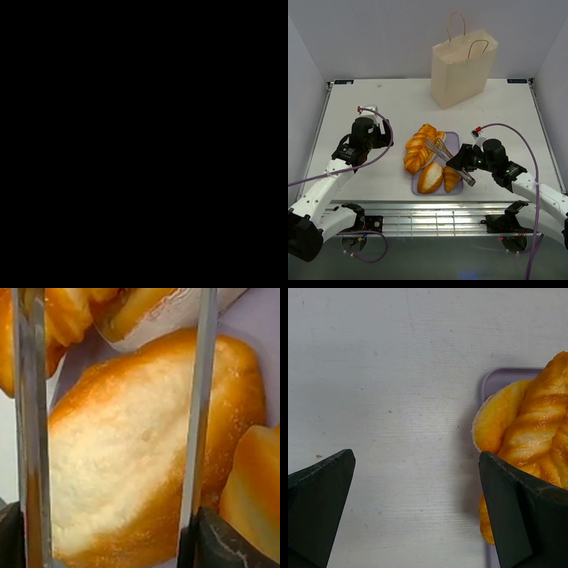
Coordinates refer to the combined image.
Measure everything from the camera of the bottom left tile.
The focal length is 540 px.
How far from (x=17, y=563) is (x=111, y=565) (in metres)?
0.118

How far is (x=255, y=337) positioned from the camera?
0.805 feet

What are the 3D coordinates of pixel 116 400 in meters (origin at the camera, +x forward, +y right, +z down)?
(0.226, -0.010, -0.011)

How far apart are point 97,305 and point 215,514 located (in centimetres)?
14.3

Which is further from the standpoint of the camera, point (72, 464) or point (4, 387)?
point (4, 387)

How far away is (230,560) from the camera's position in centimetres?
10.2

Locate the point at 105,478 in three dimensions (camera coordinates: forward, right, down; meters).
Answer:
(0.224, -0.014, 0.021)

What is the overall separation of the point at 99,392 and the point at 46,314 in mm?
42

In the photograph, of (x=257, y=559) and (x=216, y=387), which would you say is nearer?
(x=257, y=559)

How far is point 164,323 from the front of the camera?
0.246 m

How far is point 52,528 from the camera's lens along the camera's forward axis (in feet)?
0.827

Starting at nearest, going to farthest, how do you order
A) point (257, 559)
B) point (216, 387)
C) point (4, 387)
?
point (257, 559), point (216, 387), point (4, 387)

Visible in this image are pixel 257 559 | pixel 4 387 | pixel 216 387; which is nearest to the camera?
pixel 257 559

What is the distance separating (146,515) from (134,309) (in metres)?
0.094

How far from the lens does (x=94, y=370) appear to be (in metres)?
0.245

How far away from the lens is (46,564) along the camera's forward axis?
0.432 ft

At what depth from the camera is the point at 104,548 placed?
236mm

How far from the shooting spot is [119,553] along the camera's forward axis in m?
0.236

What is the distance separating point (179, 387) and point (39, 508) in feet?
0.333

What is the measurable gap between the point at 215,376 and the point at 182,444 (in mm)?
33

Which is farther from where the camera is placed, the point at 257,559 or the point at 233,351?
the point at 233,351

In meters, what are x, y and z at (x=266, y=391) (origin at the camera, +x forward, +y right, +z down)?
(0.240, 0.056, -0.016)

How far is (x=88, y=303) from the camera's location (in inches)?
9.47
